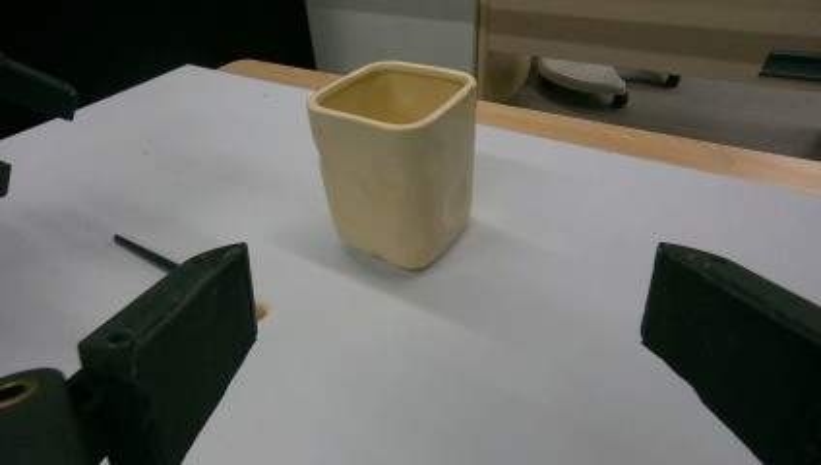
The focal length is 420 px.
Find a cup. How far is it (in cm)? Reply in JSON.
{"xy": [395, 163], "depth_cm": 22.3}
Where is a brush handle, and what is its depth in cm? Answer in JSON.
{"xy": [146, 254], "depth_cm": 31.0}
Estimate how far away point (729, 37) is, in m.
1.105
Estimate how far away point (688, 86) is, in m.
1.826
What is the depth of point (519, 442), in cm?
19.6
